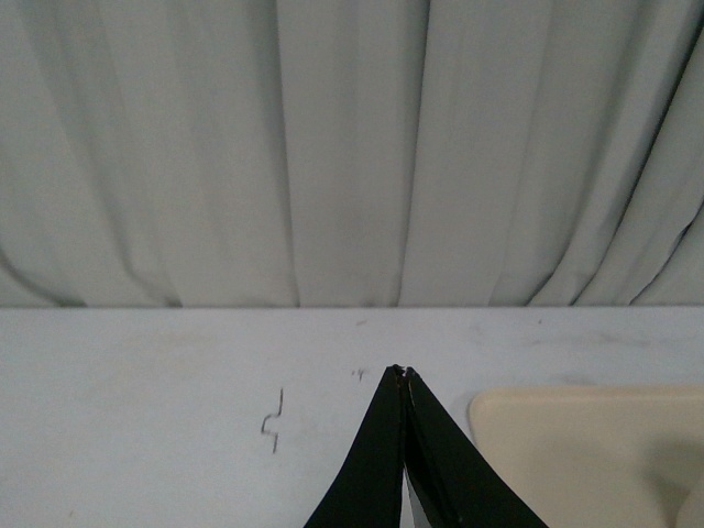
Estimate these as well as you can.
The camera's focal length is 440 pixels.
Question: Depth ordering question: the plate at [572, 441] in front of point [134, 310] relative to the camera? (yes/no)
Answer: Yes

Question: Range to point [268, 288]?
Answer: About 51.9 cm

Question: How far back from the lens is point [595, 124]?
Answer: About 40.3 cm

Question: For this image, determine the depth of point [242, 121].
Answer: About 39.5 cm

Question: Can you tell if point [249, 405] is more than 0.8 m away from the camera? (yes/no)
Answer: No

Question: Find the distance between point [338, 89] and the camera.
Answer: About 37.2 cm

